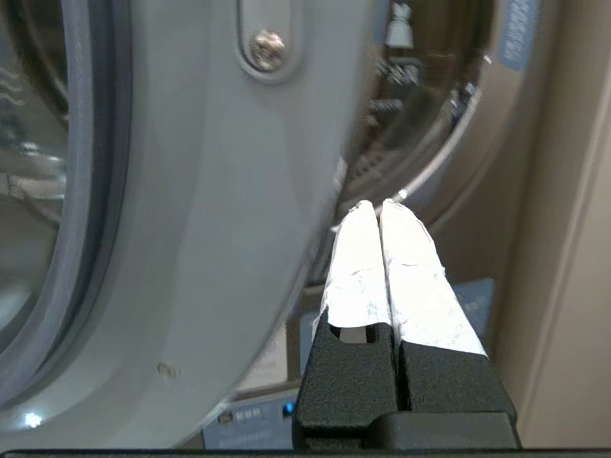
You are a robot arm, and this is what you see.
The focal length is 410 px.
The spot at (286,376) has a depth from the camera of 0.523 m.
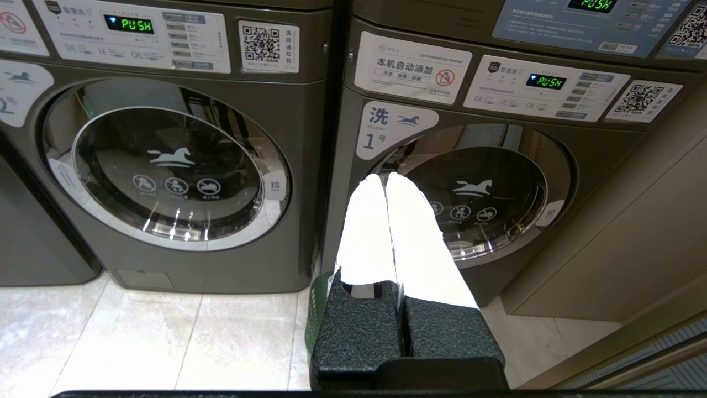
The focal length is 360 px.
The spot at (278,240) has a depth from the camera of 1.062 m.
